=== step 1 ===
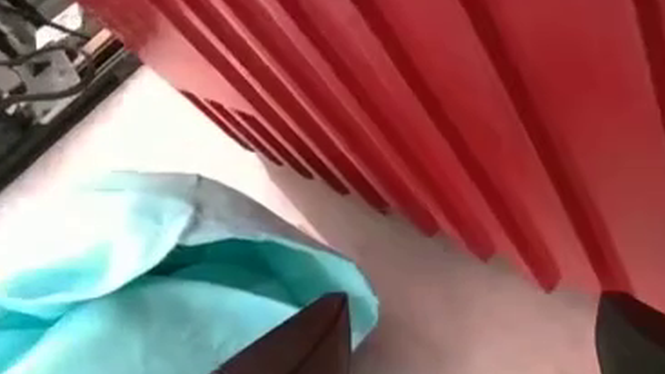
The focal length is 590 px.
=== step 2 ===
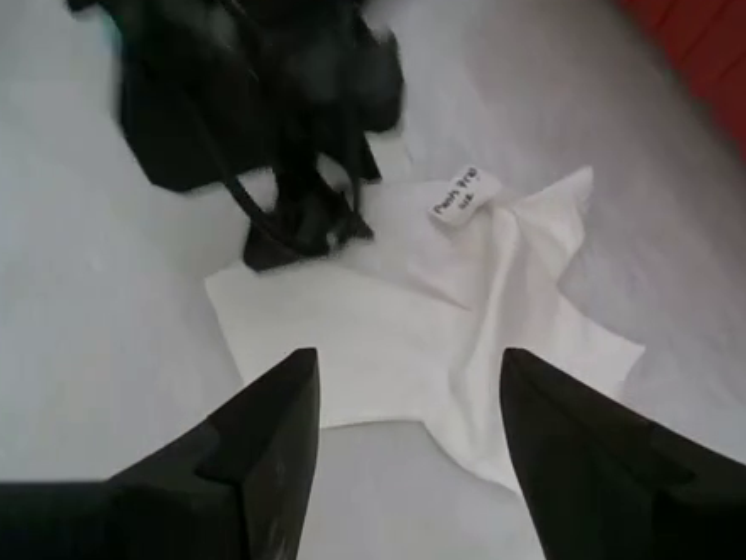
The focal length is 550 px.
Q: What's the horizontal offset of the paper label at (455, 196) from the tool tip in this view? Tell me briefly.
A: Maybe 0.07 metres to the right.
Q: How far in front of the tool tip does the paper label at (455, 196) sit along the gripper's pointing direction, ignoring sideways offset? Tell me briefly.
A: Around 0.34 metres to go.
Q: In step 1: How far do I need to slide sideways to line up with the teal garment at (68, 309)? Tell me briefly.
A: Around 0.12 metres to the left.
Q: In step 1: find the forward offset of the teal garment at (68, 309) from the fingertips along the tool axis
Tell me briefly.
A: 0.07 metres along the approach axis.
